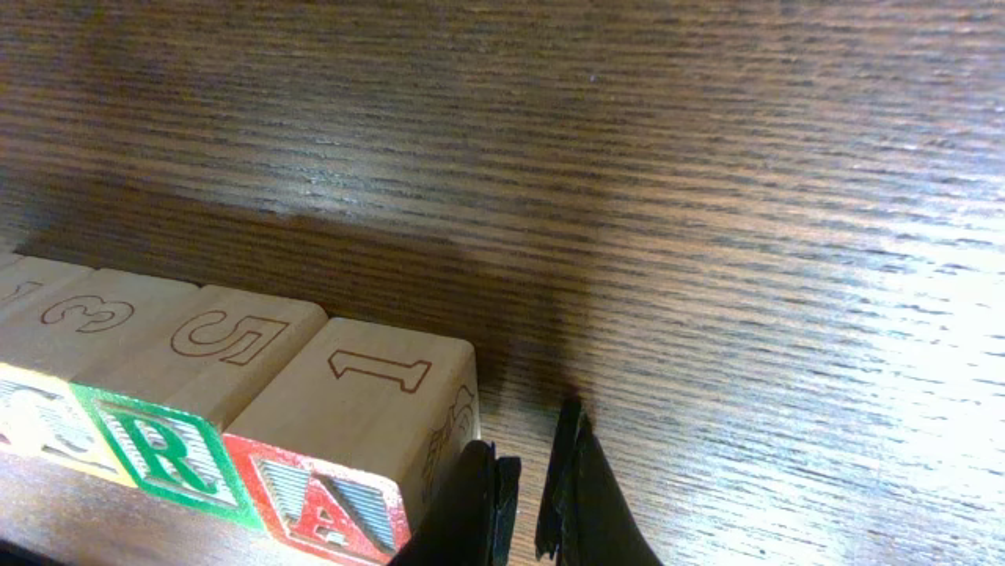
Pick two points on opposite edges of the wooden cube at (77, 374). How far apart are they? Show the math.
Real size ≈ 3.9 cm
Endpoints: (52, 459), (109, 271)
Size in the image = √((109 - 52)² + (459 - 271)²) = 196 px
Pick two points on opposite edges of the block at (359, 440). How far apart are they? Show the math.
Real size ≈ 4.7 cm
Endpoints: (270, 533), (456, 339)
Size in the image = √((456 - 270)² + (533 - 339)²) = 269 px
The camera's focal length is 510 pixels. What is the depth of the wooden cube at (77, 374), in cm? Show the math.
Distance = focal length · real size / size in the image = 510 · 3.9 / 196 = 10.1 cm
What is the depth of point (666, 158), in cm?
6.6
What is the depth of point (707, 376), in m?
0.081
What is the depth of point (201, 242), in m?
0.101
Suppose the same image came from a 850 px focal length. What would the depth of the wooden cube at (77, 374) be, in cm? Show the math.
Distance = focal length · real size / size in the image = 850 · 3.9 / 196 = 16.9 cm
